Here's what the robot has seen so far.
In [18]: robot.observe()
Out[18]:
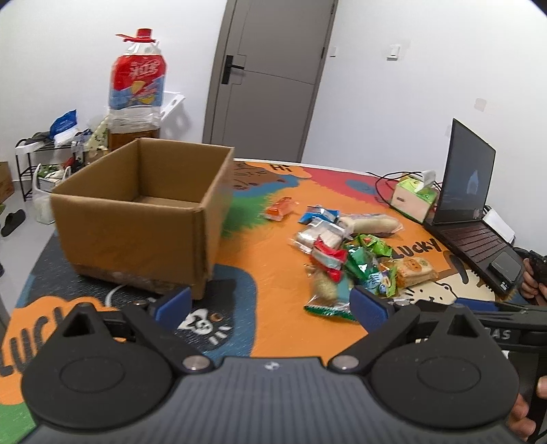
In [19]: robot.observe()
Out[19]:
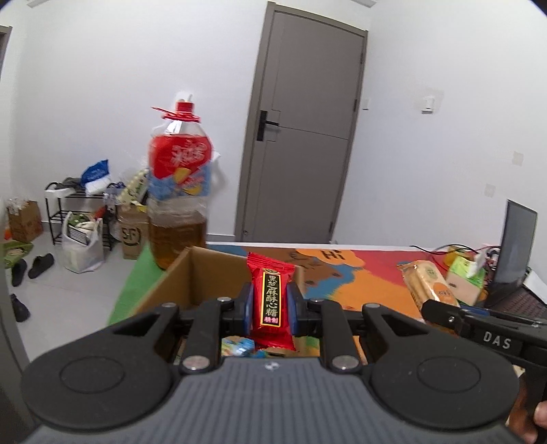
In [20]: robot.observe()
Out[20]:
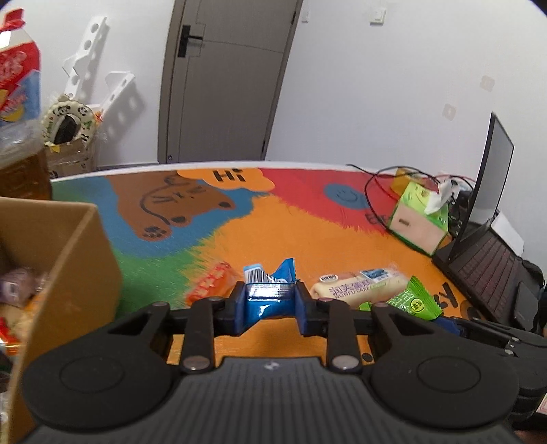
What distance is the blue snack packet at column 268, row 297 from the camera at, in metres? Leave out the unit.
0.14

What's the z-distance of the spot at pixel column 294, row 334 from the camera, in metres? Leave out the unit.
0.22

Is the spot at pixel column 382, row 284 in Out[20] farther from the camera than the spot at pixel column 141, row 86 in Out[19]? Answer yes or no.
No.

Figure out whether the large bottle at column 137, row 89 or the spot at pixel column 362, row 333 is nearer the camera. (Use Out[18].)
spot at pixel column 362, row 333

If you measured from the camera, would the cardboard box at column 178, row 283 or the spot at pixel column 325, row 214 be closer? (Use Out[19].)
cardboard box at column 178, row 283

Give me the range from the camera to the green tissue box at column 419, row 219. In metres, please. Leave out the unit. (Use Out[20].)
0.35

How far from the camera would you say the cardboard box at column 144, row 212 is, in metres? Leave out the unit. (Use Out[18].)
0.17

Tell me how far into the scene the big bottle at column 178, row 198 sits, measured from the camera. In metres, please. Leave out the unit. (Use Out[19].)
0.40

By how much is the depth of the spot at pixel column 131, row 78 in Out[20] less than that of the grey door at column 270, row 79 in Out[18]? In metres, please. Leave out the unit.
0.60

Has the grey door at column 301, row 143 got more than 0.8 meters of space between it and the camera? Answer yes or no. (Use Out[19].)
Yes.

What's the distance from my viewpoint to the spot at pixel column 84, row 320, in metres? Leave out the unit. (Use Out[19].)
1.04

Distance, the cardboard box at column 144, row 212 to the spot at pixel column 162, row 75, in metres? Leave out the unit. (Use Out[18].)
0.37

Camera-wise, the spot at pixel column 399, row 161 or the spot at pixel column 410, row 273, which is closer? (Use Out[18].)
spot at pixel column 410, row 273

